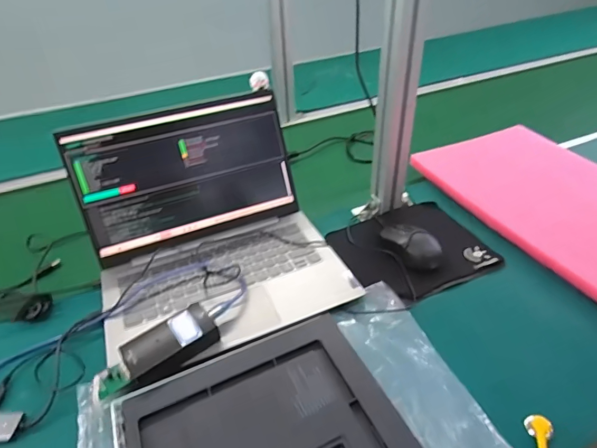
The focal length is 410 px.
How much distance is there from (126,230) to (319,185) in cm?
46.7

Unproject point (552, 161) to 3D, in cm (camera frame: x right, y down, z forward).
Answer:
(46.6, -11.4, 74.8)

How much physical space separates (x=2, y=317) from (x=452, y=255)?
0.64m

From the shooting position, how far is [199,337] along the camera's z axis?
46.3cm

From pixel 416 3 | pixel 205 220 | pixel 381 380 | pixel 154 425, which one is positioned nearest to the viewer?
pixel 154 425

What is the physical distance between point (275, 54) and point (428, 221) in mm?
558

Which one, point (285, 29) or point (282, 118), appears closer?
point (285, 29)

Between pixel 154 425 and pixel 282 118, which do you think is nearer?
pixel 154 425

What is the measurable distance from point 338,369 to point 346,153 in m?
0.57

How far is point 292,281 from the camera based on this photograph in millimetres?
564

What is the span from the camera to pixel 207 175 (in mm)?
646

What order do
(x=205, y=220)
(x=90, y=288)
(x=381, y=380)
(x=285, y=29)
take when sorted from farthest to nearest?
(x=285, y=29)
(x=205, y=220)
(x=90, y=288)
(x=381, y=380)

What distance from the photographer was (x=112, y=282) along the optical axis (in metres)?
0.58

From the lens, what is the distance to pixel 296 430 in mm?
394

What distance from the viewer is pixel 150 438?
0.40m

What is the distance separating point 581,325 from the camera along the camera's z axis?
0.52 meters

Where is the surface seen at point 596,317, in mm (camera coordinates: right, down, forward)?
(377, 118, 517)

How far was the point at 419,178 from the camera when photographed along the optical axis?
778mm

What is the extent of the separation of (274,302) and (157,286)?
0.566 ft

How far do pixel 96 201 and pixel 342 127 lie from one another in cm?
56.9

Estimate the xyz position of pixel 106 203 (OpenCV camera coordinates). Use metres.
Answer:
(-0.280, -0.031, 0.597)

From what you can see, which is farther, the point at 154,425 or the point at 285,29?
the point at 285,29

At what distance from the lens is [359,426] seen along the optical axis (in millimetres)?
388
